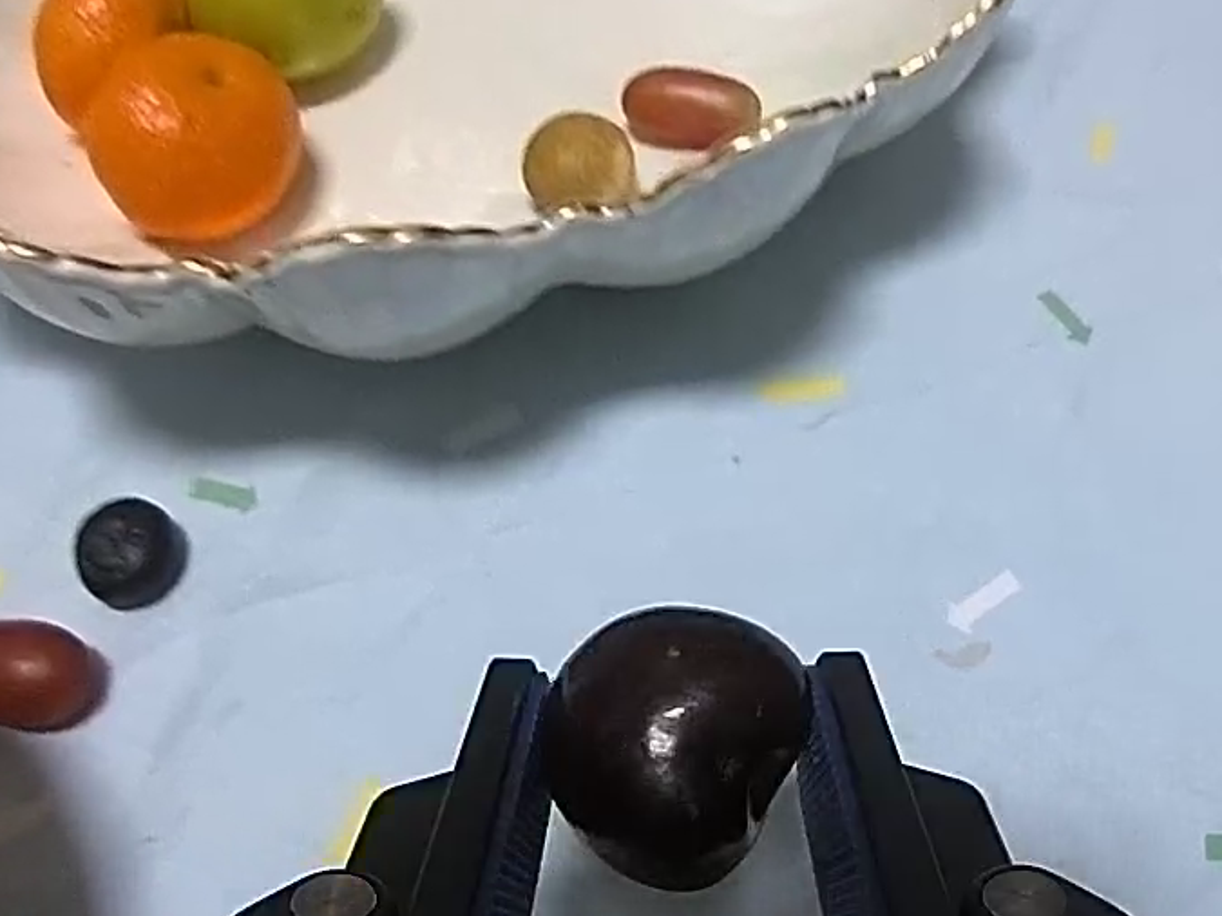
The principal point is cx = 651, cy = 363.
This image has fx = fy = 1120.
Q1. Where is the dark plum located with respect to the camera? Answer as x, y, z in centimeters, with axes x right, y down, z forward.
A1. (0.1, 3.3, 10.4)

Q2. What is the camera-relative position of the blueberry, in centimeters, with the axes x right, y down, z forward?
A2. (-9.6, 2.8, 18.2)

